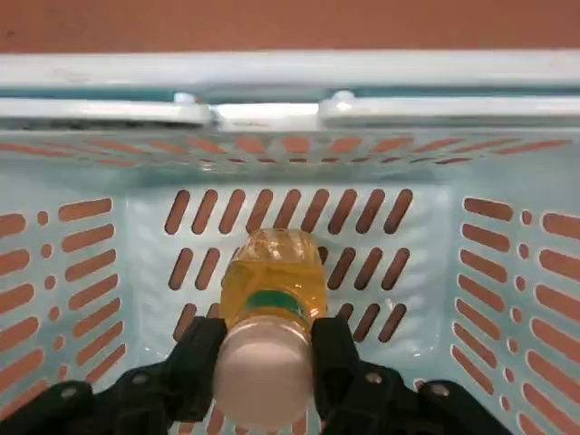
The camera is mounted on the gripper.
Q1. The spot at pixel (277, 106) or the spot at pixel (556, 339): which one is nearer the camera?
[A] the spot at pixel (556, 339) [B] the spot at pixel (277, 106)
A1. B

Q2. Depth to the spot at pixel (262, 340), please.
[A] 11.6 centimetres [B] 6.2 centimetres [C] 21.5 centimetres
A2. A

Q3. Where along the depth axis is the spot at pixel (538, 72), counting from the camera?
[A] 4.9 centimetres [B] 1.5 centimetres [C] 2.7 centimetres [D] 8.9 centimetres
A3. D

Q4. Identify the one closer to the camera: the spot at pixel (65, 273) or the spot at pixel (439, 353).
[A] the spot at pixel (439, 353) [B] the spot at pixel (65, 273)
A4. B

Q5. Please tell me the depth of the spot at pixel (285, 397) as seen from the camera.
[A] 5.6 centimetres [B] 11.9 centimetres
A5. B

